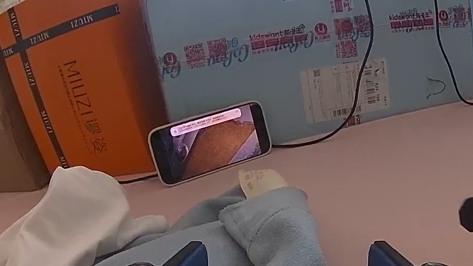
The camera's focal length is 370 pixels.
Query: Width of the phone near (190, 148) please. Tell me briefly.
Result: Somewhere near 71 millimetres.
Query: depth check: the white garment near (82, 218) vs the orange box near (77, 52), which is farther
Answer in a sentence.
Result: It would be the orange box.
Query: Please tell me the depth of the phone near (190, 148) as seen from the camera. Tell me briefly.
Result: Roughly 448 millimetres from the viewpoint.
Query: What's your best estimate of how long the phone near (190, 148) is? Answer in a sentence.
Result: I'd say 149 millimetres.
